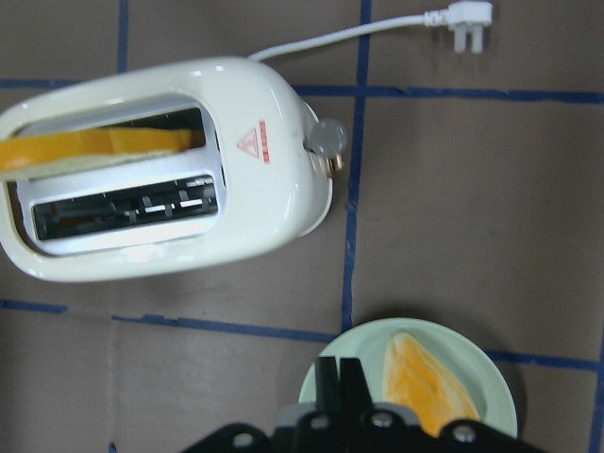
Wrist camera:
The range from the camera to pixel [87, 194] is twenty-nine centimetres.
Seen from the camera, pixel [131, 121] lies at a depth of twenty-nine centimetres.
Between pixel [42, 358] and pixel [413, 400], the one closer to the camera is pixel [413, 400].
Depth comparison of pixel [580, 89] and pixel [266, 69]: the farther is pixel [580, 89].
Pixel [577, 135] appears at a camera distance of thirty-nine centimetres.
